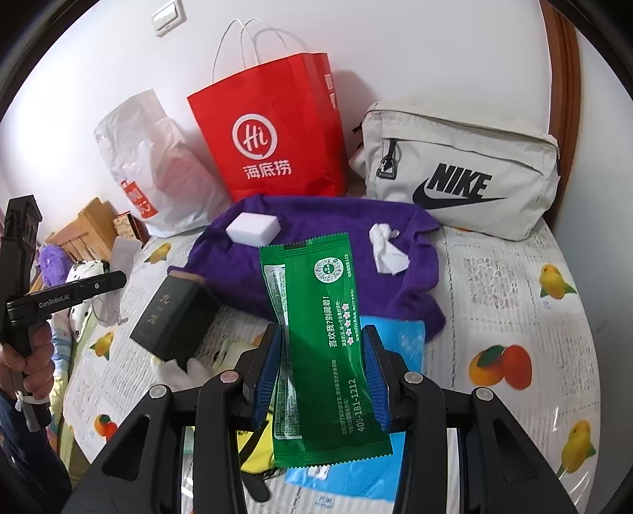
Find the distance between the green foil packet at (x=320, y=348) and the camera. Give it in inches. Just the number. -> 4.6
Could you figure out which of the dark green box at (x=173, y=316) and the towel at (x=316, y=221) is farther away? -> towel
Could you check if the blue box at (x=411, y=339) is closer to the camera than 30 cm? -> Yes
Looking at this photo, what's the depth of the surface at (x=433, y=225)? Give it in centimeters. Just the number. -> 31.0
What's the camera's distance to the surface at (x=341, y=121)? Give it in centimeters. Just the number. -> 39.3
